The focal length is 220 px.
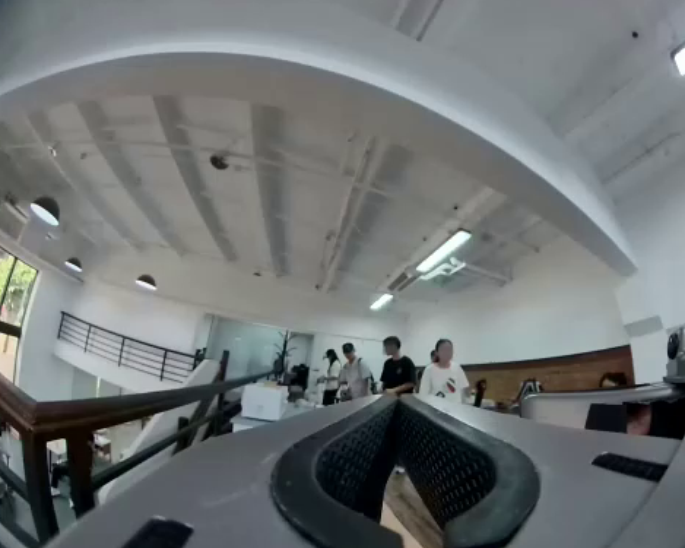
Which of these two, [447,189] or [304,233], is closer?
[447,189]

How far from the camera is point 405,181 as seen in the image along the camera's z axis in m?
2.628

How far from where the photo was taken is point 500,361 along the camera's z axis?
2904mm

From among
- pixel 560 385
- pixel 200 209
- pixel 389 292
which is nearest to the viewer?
pixel 560 385

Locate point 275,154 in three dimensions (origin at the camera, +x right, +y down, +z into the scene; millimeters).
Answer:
(-909, -1536, 2728)

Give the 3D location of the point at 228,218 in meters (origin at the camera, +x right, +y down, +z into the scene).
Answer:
(-2.336, -1.124, 4.404)

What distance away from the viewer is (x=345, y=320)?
248.85 inches

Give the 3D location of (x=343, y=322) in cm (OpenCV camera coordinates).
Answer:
(2.0, 138.2, 629.8)

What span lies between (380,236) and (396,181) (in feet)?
3.962

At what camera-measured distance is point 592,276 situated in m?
1.662

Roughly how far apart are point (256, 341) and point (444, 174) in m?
6.205

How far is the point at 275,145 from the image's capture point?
8.536 ft

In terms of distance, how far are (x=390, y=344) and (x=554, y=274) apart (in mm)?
2573

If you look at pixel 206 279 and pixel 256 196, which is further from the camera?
pixel 206 279

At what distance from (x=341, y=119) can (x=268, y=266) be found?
5.491 metres

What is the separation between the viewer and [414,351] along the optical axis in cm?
567.3

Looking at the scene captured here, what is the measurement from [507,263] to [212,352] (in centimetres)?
752.0

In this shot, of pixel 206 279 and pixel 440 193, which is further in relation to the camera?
pixel 206 279

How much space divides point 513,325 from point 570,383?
1.289 m

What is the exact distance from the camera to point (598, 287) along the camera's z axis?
1564 mm

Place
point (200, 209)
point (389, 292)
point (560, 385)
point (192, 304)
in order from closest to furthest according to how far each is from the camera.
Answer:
point (560, 385) < point (200, 209) < point (389, 292) < point (192, 304)

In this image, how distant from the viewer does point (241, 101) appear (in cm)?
210.9

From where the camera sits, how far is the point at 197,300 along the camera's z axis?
5871mm
